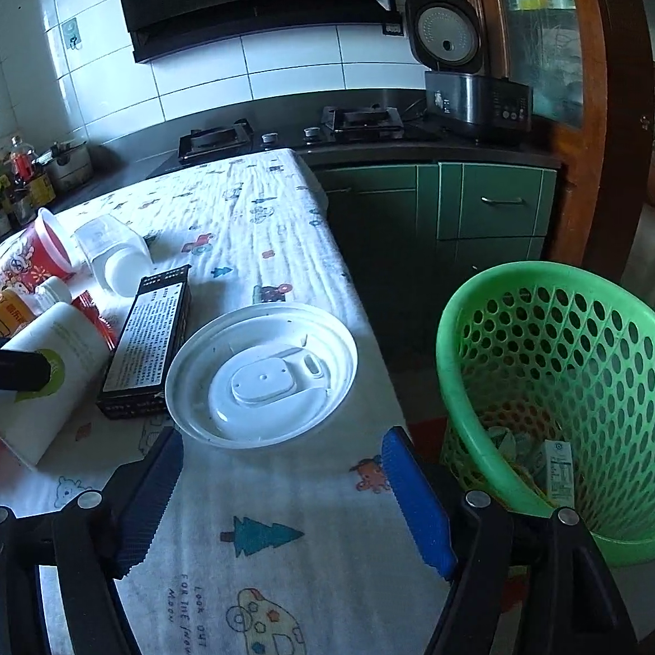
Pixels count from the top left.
**Suppose the white paper cup and the white lid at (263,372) swapped positions. From the camera's view, which side of the white paper cup would the white lid sit on, right or left?**
left

**Which direction, left or right, should a viewer glance to move from the white lid over to the white paper cup in this picture?**
left

